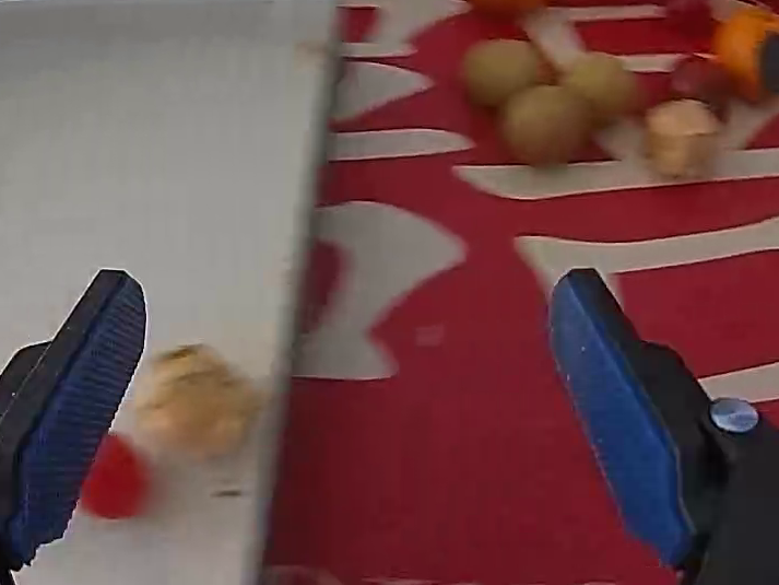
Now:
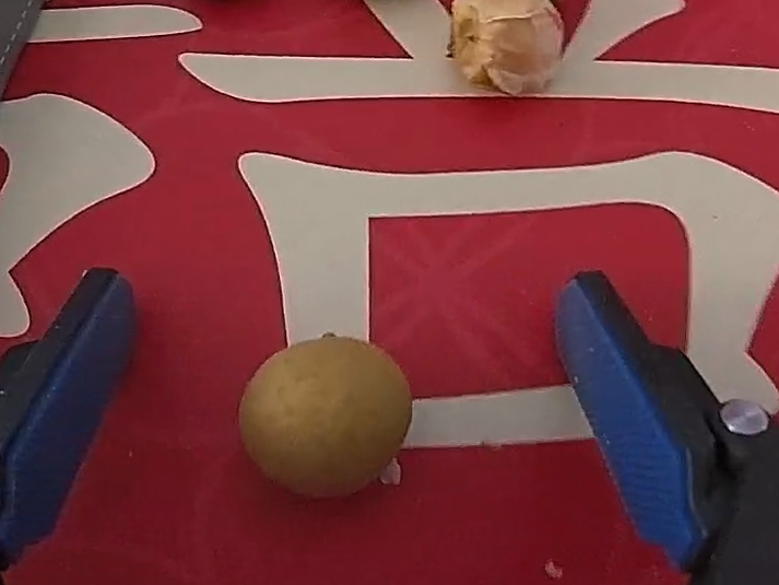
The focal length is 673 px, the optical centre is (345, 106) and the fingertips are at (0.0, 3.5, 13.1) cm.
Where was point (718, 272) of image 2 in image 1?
out of view
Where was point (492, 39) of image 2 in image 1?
[685, 148]
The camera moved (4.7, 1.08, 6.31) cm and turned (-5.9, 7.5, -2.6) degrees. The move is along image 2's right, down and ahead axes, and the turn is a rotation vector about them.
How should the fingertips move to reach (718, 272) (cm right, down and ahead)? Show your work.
In image 1: out of view, so can't triangulate
Depth ≈ 12.6 cm
Right of the camera ≈ 8.0 cm
Down from the camera ≈ 3.6 cm
Offset = (right, down, depth) - fingertips = (8.0, 3.6, 12.6) - (0.0, 3.5, 13.1) = (8.0, 0.1, -0.5) cm
Between the fingers? no
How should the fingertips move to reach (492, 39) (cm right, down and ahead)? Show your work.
In image 1: (685, 148)
Lens distortion: too large to triangulate
Depth ≈ 13.8 cm
Right of the camera = (x - centre x) × depth / focal length = (492 - 345) × 13.8 / 673 = 3.0 cm
Down from the camera = (y - centre y) × depth / focal length = (39 - 106) × 13.8 / 673 = -1.4 cm
Offset = (right, down, depth) - fingertips = (3.0, -1.4, 13.8) - (0.0, 3.5, 13.1) = (3.0, -4.9, 0.7) cm
Between the fingers? no
